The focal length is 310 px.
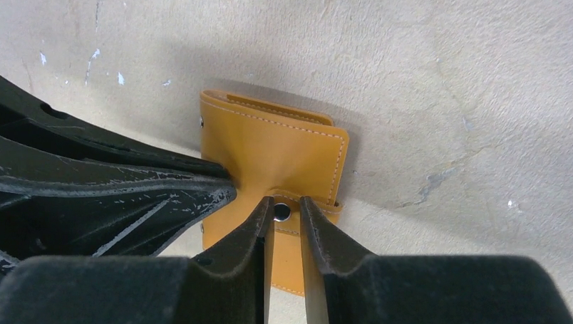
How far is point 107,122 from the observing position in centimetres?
21.3

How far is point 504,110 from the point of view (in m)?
0.118

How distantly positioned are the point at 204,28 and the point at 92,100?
10.8 centimetres

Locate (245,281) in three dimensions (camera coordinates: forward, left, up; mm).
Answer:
(63, 8, -25)

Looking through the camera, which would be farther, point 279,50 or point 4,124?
point 279,50

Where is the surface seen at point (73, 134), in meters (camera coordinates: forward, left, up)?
(0.117, 0.081, 0.010)

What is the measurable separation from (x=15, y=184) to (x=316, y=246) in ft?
0.277

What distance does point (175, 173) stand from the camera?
135 millimetres

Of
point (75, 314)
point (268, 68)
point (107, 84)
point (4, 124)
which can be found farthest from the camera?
point (107, 84)

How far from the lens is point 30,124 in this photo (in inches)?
4.17

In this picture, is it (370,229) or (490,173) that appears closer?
(490,173)

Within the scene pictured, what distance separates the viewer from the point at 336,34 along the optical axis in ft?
0.435

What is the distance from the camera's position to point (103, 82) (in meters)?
0.200

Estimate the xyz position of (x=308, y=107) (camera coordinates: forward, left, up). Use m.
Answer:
(0.150, -0.011, 0.026)

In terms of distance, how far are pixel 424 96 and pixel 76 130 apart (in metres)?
0.139

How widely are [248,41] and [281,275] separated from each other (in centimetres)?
12.8

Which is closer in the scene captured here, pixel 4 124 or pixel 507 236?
pixel 4 124

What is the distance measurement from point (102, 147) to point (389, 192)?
5.02 inches

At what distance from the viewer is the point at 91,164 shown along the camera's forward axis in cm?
11.0

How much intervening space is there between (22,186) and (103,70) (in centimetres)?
13.3

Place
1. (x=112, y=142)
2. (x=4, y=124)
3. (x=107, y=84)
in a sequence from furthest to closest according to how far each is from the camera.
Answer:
1. (x=107, y=84)
2. (x=112, y=142)
3. (x=4, y=124)

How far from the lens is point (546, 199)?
0.123 metres

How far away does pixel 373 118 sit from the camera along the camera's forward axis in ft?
0.457
